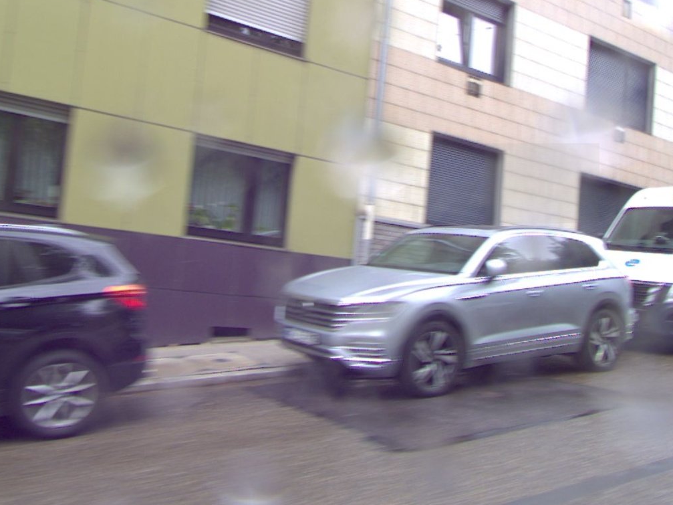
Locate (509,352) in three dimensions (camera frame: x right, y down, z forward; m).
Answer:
(1.87, 1.04, 7.58)

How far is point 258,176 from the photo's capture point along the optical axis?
32.7 feet

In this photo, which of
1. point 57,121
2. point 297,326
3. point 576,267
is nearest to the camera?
point 297,326

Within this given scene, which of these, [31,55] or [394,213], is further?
[394,213]

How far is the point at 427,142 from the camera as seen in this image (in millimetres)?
11522

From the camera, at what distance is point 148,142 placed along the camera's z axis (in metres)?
8.35

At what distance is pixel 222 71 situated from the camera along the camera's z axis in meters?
9.01

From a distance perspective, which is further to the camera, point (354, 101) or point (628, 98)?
point (628, 98)

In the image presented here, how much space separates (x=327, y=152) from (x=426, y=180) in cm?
222

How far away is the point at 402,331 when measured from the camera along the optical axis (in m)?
6.56

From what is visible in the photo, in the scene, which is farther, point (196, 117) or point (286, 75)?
point (286, 75)

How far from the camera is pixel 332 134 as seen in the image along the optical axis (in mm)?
10165

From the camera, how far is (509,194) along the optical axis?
497 inches

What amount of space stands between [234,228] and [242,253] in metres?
0.68

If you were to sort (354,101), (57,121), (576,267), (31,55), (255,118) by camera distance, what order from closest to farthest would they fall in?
(31,55) < (57,121) < (576,267) < (255,118) < (354,101)

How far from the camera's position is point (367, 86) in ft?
34.5

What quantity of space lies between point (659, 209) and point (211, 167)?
282 inches

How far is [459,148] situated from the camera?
11995 mm

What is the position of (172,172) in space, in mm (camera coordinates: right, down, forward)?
(-2199, -1025, 8568)

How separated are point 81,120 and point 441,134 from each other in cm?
628

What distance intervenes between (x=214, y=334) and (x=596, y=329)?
16.1 ft

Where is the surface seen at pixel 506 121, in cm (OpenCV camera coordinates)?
(310, -233, 1254)

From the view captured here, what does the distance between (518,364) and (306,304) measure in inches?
127
